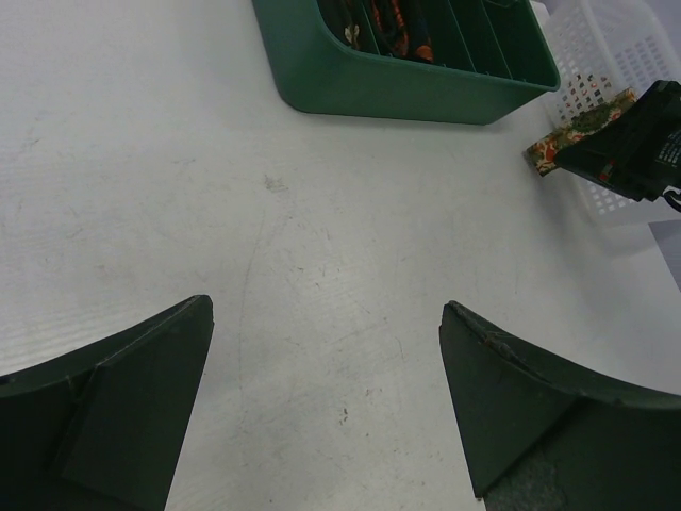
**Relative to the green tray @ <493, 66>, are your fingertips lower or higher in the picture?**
lower

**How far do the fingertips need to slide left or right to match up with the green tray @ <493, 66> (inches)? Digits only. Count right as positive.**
6.3

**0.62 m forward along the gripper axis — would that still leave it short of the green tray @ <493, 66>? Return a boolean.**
false

